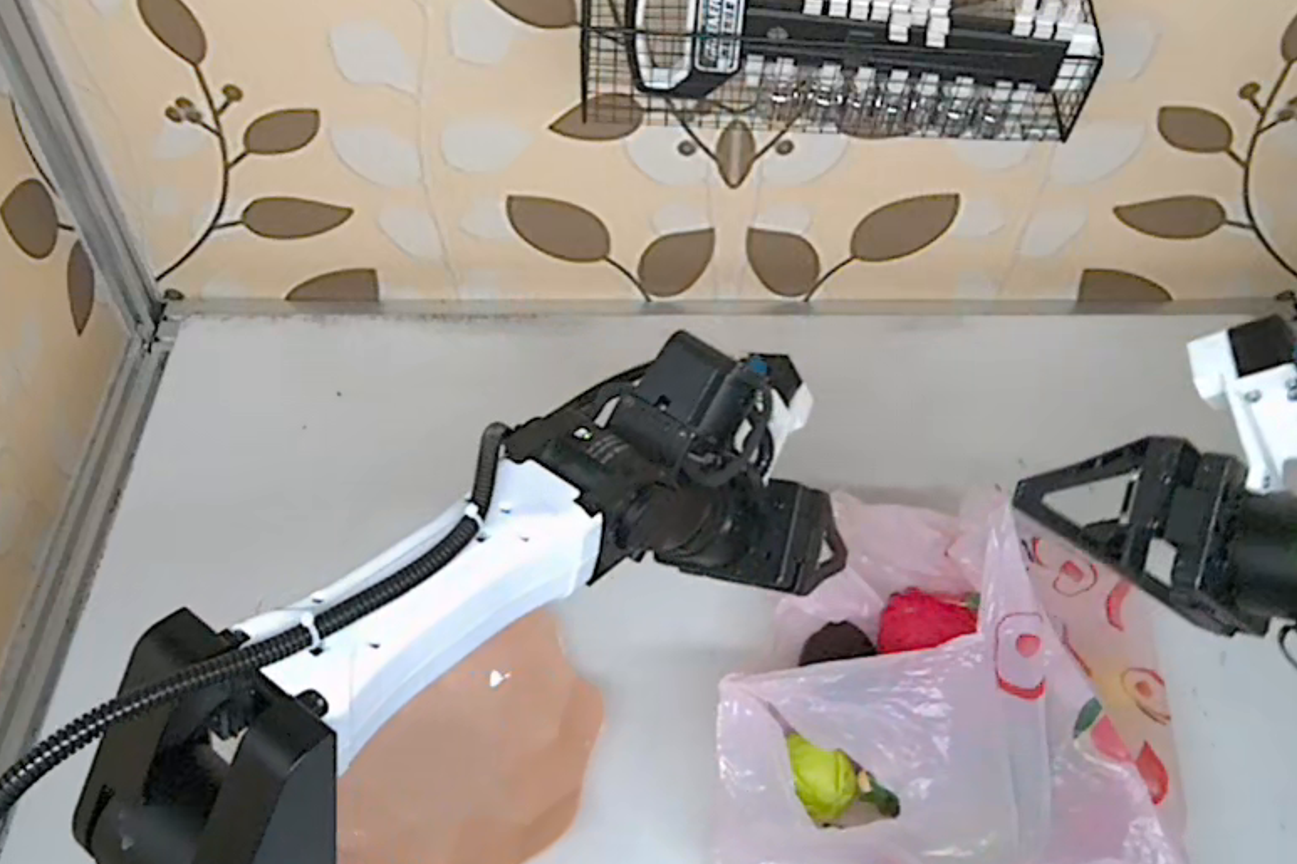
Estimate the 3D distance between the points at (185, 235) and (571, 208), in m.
0.38
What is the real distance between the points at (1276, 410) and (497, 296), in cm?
80.7
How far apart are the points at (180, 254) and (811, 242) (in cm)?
62.7
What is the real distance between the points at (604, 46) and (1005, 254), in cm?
49.1
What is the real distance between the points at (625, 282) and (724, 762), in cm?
58.5
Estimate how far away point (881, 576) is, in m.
0.96
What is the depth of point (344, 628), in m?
0.51
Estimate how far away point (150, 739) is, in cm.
48.4
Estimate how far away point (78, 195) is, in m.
1.14
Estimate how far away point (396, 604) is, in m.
0.52
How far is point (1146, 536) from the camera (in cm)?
55.4
